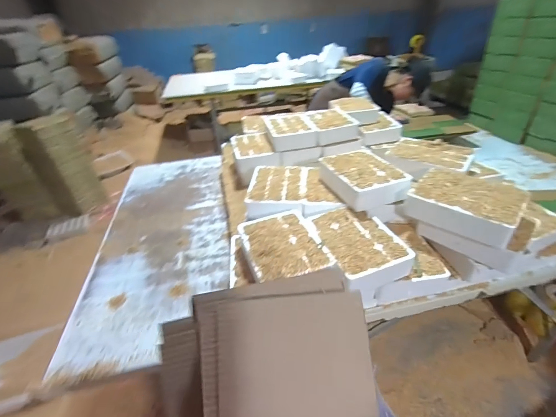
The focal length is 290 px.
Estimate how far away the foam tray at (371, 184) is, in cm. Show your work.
Edge pixels: (323, 157), (397, 201)
Physical size ≈ 27.1 cm
Apparent size = √((397 − 323)² + (201 − 157)²) = 86 px
Depth = focal length × physical size / apparent size = 290 × 27.1 / 86 = 91.4 cm
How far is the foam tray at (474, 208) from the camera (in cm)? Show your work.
Edge pixels: (411, 186), (518, 224)
Physical size ≈ 30.5 cm
Apparent size = √((518 − 411)² + (224 − 186)²) = 114 px
Depth = focal length × physical size / apparent size = 290 × 30.5 / 114 = 77.6 cm
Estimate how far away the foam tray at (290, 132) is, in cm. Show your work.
Edge pixels: (267, 132), (317, 132)
Physical size ≈ 22.5 cm
Apparent size = 317 − 267 = 50 px
Depth = focal length × physical size / apparent size = 290 × 22.5 / 50 = 130.5 cm
